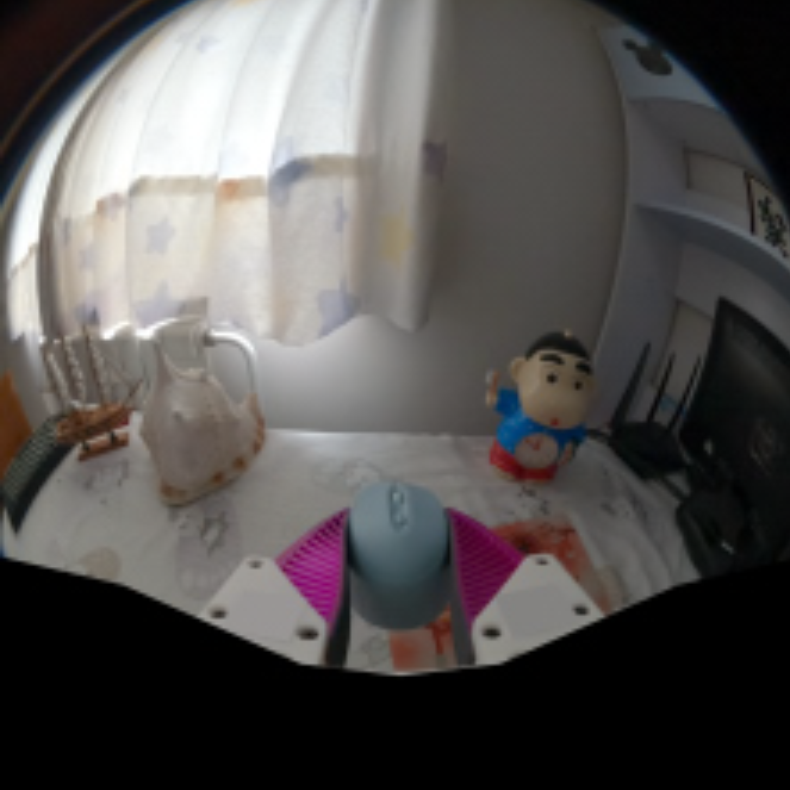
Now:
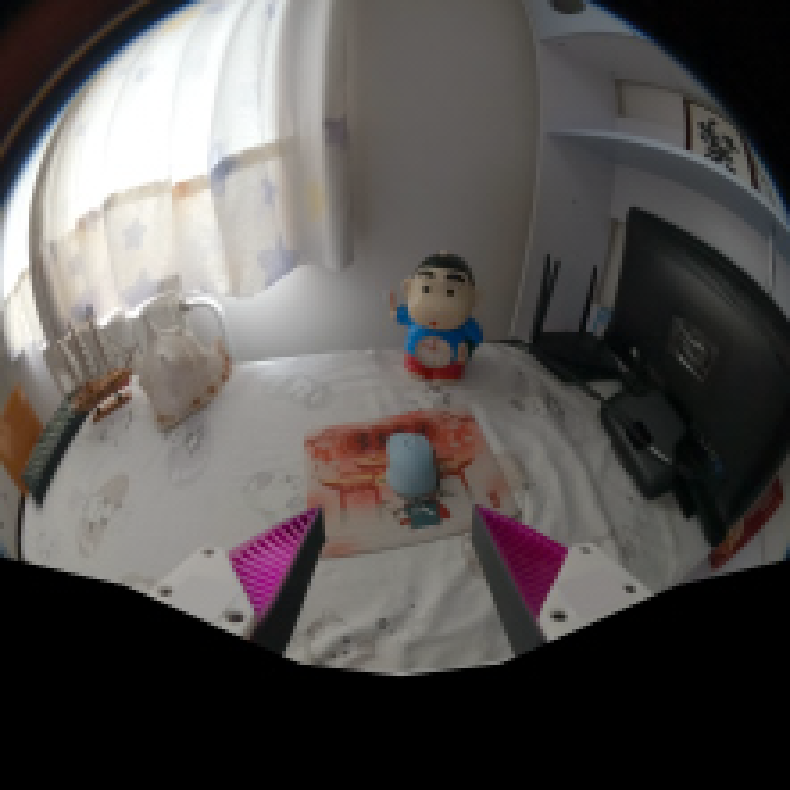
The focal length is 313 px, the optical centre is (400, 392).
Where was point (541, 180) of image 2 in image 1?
[626, 255]
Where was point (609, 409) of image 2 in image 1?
[687, 507]
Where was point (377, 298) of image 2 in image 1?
[442, 368]
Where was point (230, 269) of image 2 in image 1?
[277, 306]
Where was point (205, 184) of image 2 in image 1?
[261, 189]
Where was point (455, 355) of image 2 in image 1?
[559, 456]
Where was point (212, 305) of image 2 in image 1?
[243, 345]
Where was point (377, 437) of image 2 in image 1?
hidden
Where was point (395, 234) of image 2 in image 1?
[474, 296]
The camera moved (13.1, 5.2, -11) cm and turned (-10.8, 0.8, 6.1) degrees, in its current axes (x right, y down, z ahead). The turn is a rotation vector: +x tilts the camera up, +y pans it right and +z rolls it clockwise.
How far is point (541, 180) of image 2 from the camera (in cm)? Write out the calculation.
Match in image 1: (626, 255)
Lens distortion: too large to triangulate
Depth ≈ 57.0 cm
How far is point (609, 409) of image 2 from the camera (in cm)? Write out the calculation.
Match in image 1: (687, 507)
Lens distortion: too large to triangulate
Depth ≈ 45.9 cm
